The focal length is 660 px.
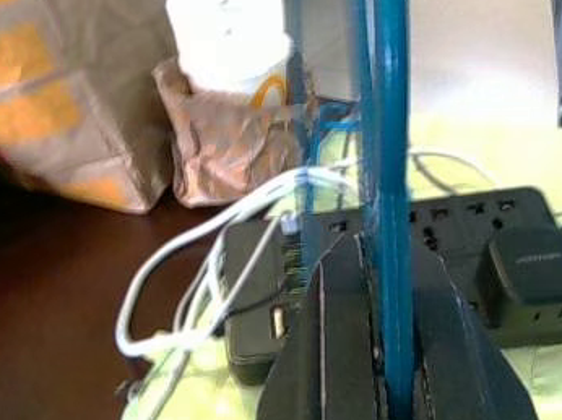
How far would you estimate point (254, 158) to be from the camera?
0.480 m

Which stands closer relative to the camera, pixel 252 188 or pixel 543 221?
pixel 543 221

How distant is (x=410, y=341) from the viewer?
0.073 m

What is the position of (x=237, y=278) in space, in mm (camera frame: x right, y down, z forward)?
(-22, 35, 345)

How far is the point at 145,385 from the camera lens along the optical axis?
1.204 ft

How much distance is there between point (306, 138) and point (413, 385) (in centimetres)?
43.0

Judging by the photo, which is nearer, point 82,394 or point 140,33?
point 82,394

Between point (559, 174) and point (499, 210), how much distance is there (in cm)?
11.6

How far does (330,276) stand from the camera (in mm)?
86

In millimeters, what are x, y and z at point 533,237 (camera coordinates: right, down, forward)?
(121, 13, 311)

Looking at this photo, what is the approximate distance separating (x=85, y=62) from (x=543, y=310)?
0.337 metres

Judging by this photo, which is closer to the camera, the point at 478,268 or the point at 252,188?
the point at 478,268

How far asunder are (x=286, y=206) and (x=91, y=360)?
15.7 centimetres

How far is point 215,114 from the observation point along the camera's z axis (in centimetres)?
46.3

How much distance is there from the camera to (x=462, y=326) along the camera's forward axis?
0.077 m

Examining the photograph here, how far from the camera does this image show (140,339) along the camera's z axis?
41.2 centimetres

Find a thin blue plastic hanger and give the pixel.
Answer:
[377,104]

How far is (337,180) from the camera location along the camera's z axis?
46.6 centimetres
